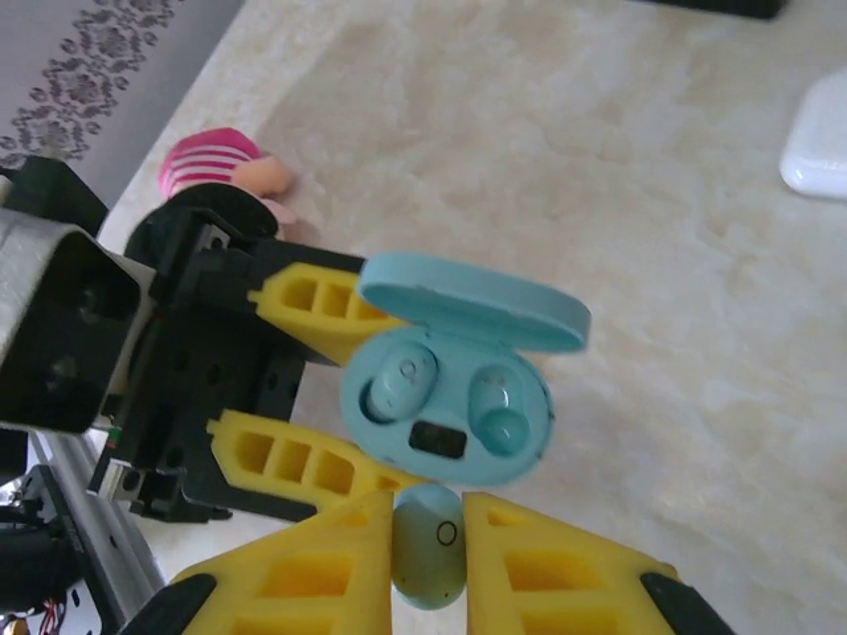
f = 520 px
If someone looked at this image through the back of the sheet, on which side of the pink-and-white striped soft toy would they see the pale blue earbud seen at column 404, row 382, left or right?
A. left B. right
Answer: A. left
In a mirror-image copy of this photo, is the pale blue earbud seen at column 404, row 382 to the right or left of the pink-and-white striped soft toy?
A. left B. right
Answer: A. left
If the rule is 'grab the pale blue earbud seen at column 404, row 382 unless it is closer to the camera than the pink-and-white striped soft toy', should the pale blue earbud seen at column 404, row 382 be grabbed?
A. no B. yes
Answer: A. no
